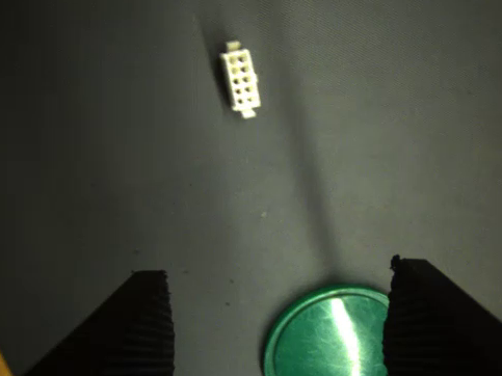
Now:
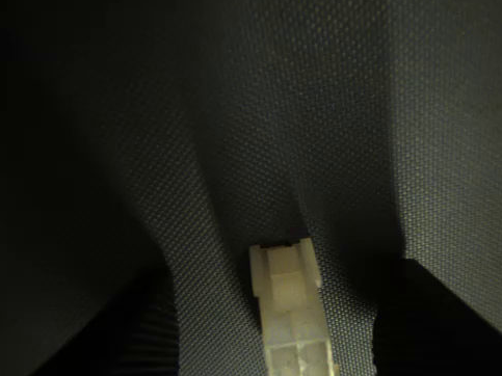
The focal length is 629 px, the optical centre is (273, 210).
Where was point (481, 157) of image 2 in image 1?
out of view
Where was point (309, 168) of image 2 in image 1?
out of view
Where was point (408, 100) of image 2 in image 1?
out of view
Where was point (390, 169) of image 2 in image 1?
out of view
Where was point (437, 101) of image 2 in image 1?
out of view
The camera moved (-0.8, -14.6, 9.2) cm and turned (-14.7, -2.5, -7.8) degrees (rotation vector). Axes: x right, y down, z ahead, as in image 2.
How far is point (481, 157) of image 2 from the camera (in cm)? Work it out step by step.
In image 1: out of view, so can't triangulate
Depth ≈ 11.3 cm
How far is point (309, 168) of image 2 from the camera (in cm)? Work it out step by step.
In image 1: out of view, so can't triangulate
Depth ≈ 11.1 cm
